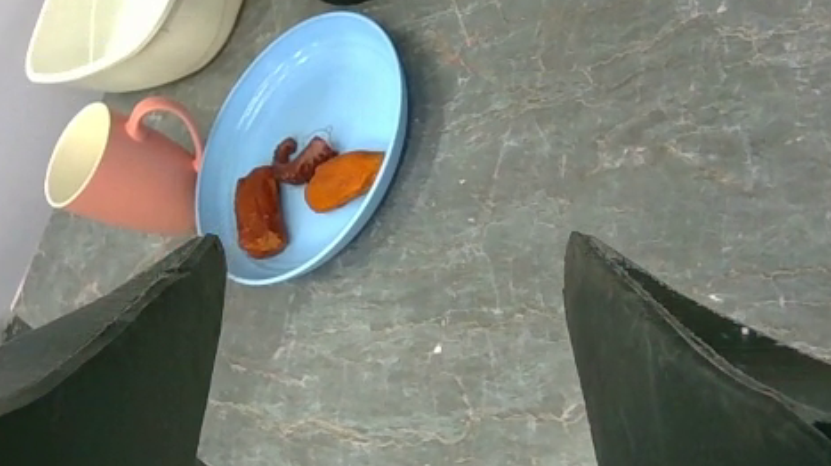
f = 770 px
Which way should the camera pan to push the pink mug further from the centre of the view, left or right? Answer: right
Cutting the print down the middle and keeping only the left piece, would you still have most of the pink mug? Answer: yes
